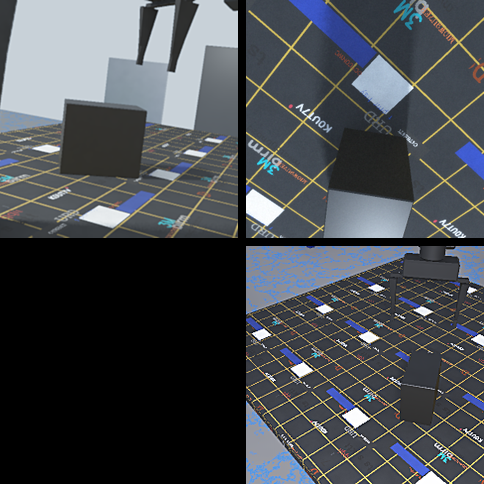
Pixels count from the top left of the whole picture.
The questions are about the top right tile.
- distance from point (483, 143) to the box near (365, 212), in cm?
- 13.4 centimeters.
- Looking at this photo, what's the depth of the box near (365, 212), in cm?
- 19.2 centimeters.
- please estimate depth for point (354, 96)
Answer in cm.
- 25.2 centimeters.
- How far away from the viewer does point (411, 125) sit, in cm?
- 26.0 centimeters.
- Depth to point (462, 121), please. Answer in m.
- 0.256 meters.
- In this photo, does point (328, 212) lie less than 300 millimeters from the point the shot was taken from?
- Yes.
